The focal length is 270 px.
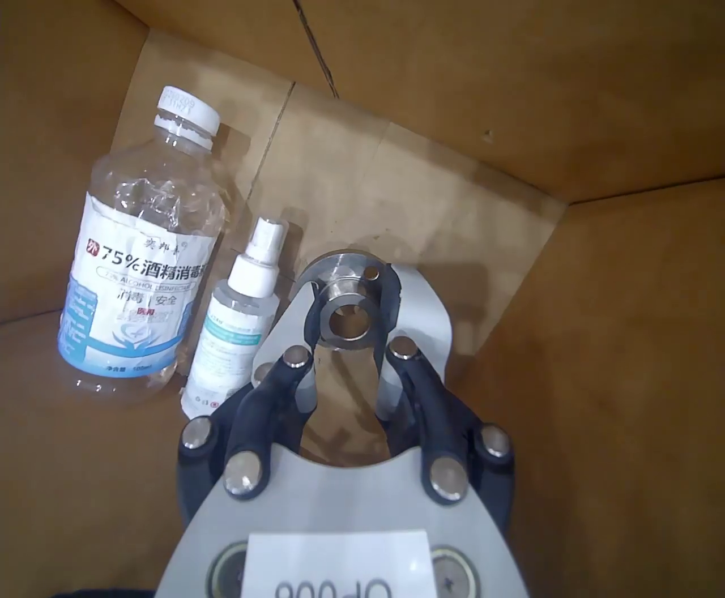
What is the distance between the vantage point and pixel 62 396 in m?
0.146

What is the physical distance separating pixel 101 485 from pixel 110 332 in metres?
0.077

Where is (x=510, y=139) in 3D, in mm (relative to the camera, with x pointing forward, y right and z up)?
(108, 65, 62)

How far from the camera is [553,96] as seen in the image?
74 mm

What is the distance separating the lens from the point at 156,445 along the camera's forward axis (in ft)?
0.511

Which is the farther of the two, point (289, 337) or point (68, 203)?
point (68, 203)

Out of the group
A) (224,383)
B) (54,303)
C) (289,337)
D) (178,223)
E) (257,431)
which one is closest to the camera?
(257,431)

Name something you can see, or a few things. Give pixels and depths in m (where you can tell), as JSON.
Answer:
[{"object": "larger clear bottle", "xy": [141, 272]}, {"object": "metal collar", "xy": [346, 310]}, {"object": "spray bottle", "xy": [237, 322], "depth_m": 0.140}]

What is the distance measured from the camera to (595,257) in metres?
0.110

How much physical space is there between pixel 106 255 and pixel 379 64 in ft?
0.476

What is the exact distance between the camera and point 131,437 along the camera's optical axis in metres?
0.152

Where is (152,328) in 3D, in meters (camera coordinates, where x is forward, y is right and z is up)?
(0.145, -0.108, -0.021)

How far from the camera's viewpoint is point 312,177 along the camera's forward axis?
0.526 feet

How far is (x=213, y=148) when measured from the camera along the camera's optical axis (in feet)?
0.542

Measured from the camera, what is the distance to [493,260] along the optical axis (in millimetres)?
151

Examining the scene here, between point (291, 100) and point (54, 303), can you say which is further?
point (54, 303)

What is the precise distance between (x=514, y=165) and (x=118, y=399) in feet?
0.835

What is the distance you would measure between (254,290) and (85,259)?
7.9 cm
